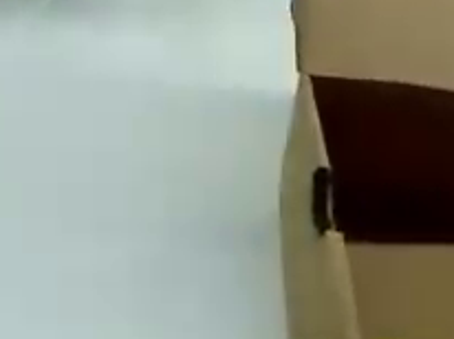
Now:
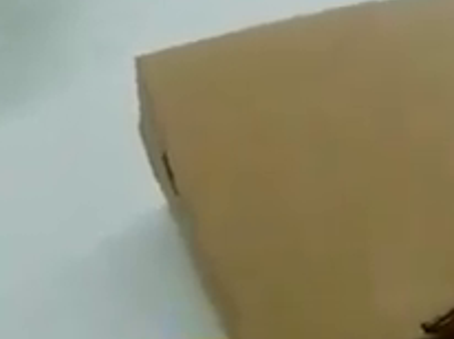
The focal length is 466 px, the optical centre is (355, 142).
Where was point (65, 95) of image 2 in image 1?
[215, 36]
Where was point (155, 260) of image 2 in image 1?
[253, 181]
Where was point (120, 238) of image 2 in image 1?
[229, 155]
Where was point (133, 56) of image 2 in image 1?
[282, 30]
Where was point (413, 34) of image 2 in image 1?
out of view
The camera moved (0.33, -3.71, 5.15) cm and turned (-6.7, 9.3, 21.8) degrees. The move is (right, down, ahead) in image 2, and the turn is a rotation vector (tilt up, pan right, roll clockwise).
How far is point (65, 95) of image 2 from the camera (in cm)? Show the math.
Match in image 1: (215, 36)
Lens distortion: too large to triangulate
Depth ≈ 30.7 cm
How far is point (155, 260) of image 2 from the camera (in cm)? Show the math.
Match in image 1: (253, 181)
Lens distortion: too large to triangulate
Depth ≈ 21.2 cm
